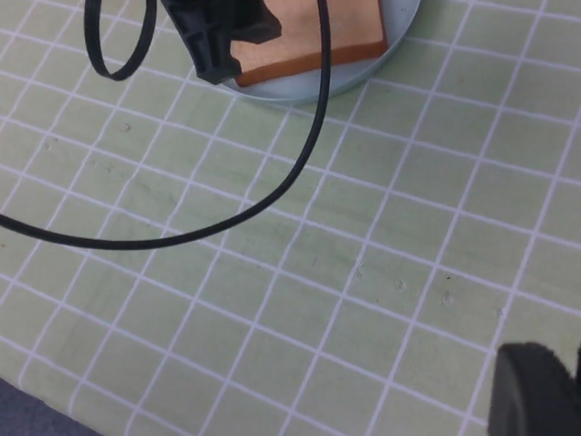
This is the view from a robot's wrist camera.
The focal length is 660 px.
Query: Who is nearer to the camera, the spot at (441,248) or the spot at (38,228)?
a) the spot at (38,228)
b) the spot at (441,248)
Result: b
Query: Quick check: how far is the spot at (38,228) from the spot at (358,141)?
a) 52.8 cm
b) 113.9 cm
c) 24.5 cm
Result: c
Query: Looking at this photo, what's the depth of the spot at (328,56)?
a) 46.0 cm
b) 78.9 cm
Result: a
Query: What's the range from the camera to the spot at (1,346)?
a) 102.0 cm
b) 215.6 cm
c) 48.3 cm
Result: c
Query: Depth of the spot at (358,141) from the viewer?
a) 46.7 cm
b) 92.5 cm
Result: a
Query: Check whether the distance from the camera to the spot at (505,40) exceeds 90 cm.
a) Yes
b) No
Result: b
